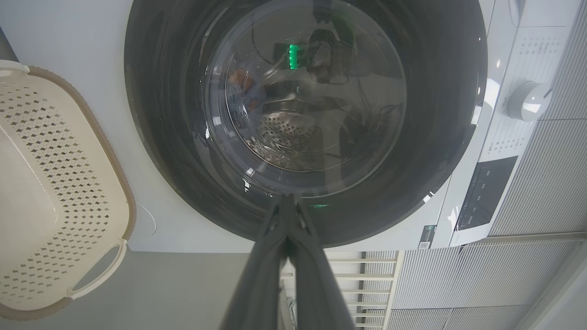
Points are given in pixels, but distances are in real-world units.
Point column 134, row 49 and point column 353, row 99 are three hundred four millimetres apart.
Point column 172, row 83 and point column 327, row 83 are two hundred nineteen millimetres apart.
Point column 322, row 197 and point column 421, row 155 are one hundred sixty-nine millimetres apart.
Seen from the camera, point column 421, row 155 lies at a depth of three hundred twenty-seven millimetres.
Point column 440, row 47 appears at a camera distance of two hundred fifty-eight millimetres.
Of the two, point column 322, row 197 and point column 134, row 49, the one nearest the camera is point column 134, row 49.
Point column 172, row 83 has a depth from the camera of three hundred five millimetres.
